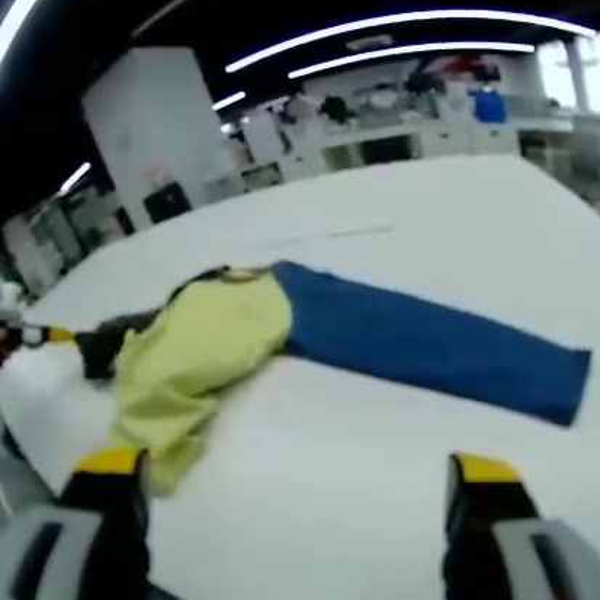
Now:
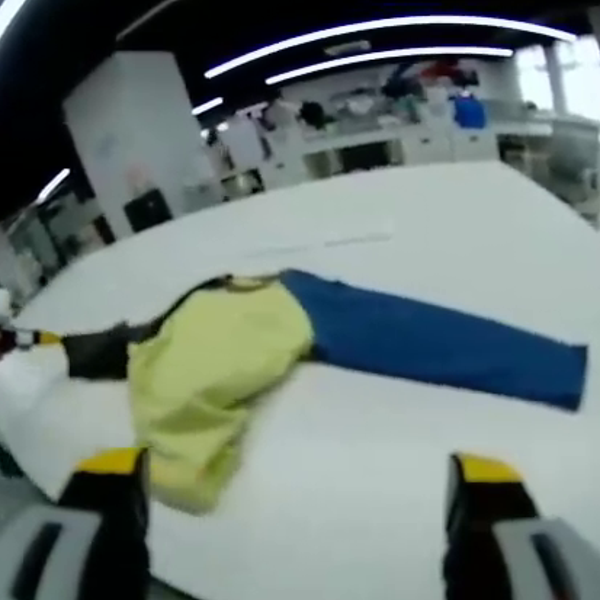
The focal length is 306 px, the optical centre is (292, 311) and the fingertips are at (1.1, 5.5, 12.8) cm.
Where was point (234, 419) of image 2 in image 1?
[202, 407]
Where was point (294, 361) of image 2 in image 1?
[268, 353]
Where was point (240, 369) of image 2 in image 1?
[215, 359]
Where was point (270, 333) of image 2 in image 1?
[253, 324]
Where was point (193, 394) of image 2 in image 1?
[162, 381]
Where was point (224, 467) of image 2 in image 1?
[186, 453]
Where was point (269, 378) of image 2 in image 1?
[242, 369]
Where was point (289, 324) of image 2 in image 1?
[272, 316]
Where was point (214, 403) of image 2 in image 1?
[182, 390]
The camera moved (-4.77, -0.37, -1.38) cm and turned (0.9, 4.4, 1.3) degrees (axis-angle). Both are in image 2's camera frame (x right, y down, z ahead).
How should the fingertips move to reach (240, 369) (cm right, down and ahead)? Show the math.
Match in image 1: (215, 359)
Lens distortion: small
Corrected for the turn = (215, 359) rotated by (-0.9, -4.4, -1.3) degrees = (190, 367)
Shift in x = 190 - 240 = -50 px
Pixels from centre = 190 - 292 = -102 px
Depth = (focal length * move right - pixels from centre * move ahead) / shift = (306 * (-4.77) - (-102) * (-1.38)) / (-50) = (-1459.62 - 140.76) / (-50) = -1600.38 / (-50) = 32.0 cm
Right of the camera ≈ -5.6 cm
Down from the camera ≈ 6.2 cm
From the fingertips = (right, down, depth) - fingertips = (-5.6, 6.2, 32.0) - (1.1, 5.5, 12.8) = (-6.7, 0.7, 19.2) cm
Between the fingers? no
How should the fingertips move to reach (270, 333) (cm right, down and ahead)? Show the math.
Match in image 1: (253, 324)
Lens distortion: small
Corrected for the turn = (253, 324) rotated by (-0.9, -4.4, -1.3) degrees = (229, 330)
Shift in x = 229 - 270 = -41 px
Pixels from centre = 229 - 292 = -63 px
Depth = (focal length * move right - pixels from centre * move ahead) / shift = (306 * (-4.77) - (-63) * (-1.38)) / (-41) = (-1459.62 - 86.94) / (-41) = -1546.56 / (-41) = 37.7 cm
Right of the camera = (x - centre x) * depth / focal length = (270 - 292) * 37.7 / 306 = -2.7 cm
Down from the camera = (y - centre y) * depth / focal length = (333 - 311) * 37.7 / 306 = 2.7 cm
From the fingertips = (right, down, depth) - fingertips = (-2.7, 2.7, 37.7) - (1.1, 5.5, 12.8) = (-3.8, -2.8, 24.9) cm
Between the fingers? no
